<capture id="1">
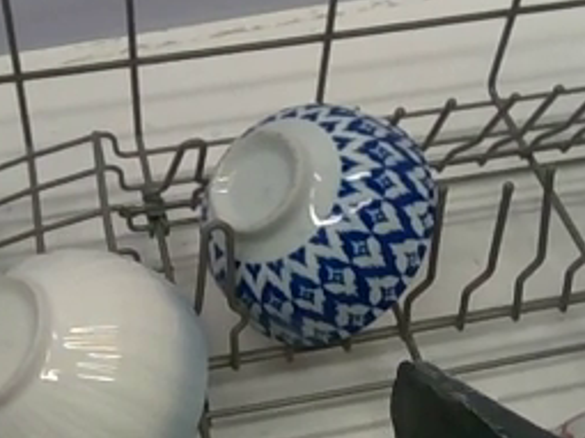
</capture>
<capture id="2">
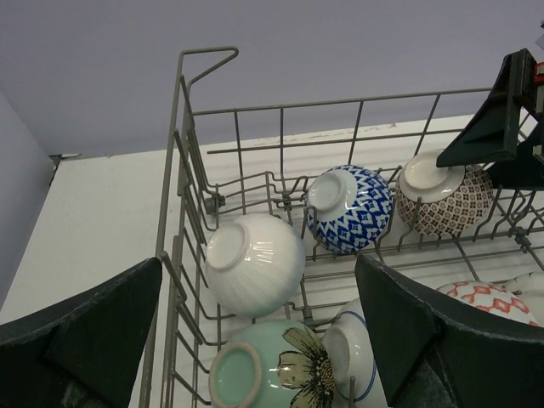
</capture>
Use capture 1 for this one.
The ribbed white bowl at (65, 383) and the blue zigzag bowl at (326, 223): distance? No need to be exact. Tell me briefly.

Roughly 11 centimeters.

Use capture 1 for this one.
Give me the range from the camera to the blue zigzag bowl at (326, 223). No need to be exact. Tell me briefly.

It's 33 centimeters away.

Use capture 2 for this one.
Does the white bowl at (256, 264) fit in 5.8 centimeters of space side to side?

No.

